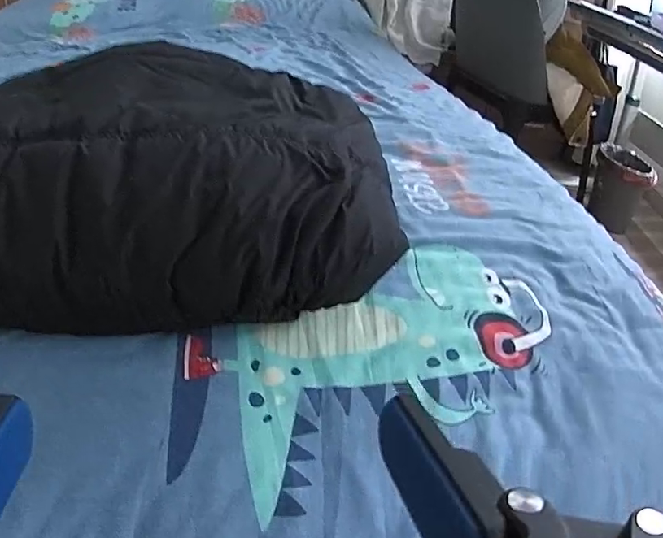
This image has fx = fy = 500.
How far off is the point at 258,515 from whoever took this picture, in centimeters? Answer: approximately 31.8 cm
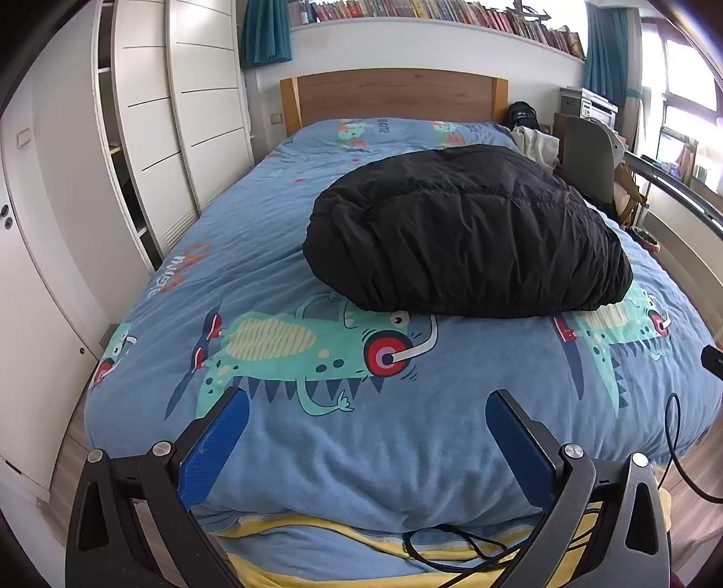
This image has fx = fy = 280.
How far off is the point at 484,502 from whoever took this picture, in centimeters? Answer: approximately 23.3 cm
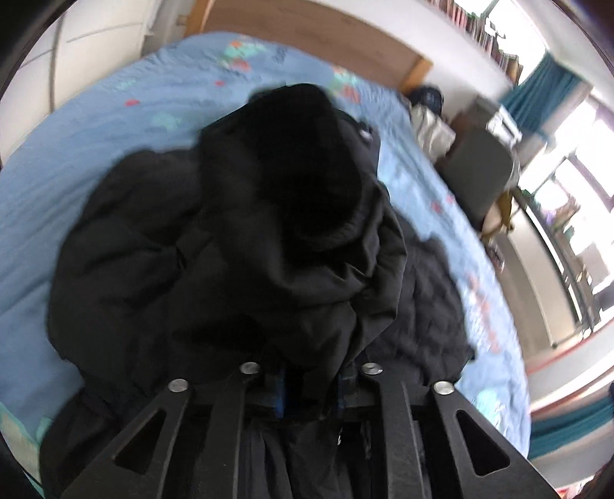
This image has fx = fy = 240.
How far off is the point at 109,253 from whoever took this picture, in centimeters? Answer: approximately 14.7 cm
